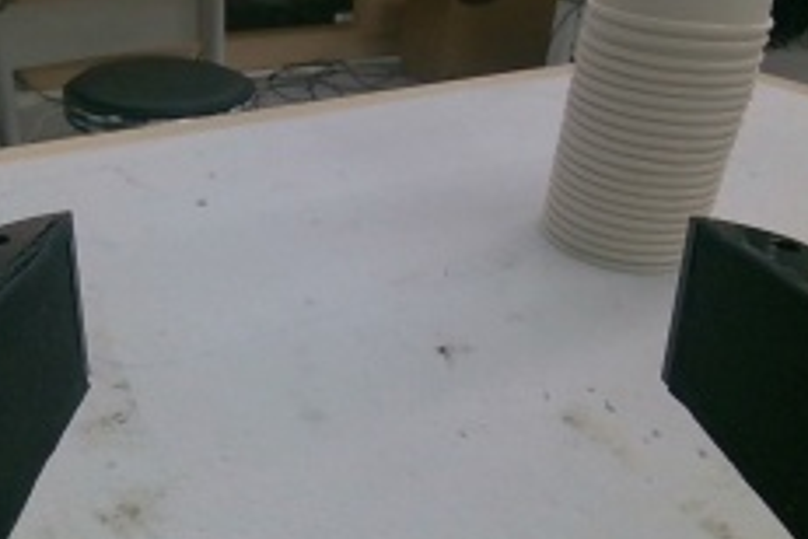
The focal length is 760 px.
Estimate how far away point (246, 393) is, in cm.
25.1
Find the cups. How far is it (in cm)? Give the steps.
Pixel: (666, 57)
Edges: (586, 18), (759, 61)
Size in pixels = √((759 − 586)² + (61 − 18)²) = 178 px
Real size ≈ 6.8 cm
Distance = focal length × real size ÷ size in pixels = 760 × 6.8 ÷ 178 = 29.0 cm
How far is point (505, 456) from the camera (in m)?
0.231
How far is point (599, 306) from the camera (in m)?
0.309
